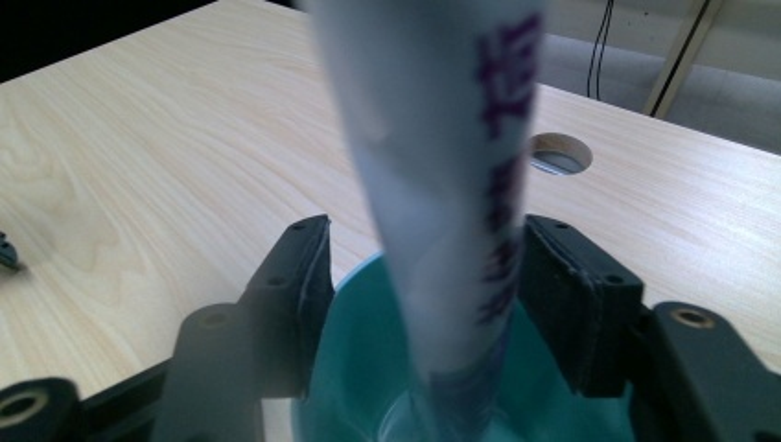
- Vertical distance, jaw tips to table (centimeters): 10.8
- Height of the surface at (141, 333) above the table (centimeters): 0.0
